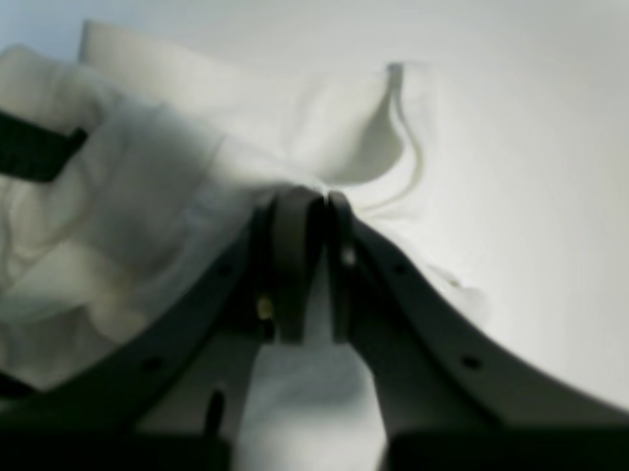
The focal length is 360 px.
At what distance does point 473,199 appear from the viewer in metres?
0.19

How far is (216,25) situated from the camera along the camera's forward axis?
18.8 centimetres

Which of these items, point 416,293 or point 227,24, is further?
point 227,24

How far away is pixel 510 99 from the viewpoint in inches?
7.52

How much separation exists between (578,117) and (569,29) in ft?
0.16

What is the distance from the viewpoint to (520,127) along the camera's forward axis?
0.19 m

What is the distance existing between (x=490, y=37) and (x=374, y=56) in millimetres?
64

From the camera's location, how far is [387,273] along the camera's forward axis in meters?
0.08

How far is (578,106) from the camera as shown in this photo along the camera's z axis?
189 mm

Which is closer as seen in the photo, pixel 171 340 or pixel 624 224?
pixel 171 340

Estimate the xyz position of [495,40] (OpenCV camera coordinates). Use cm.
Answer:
(9.6, -10.5, 19.1)

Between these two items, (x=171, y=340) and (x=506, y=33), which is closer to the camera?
(x=171, y=340)

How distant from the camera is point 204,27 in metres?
0.19

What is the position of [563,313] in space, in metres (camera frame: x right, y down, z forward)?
(0.131, 0.041, 0.188)

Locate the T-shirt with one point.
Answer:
[300, 125]

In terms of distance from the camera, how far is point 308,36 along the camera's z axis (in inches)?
7.42

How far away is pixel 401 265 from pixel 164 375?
55mm
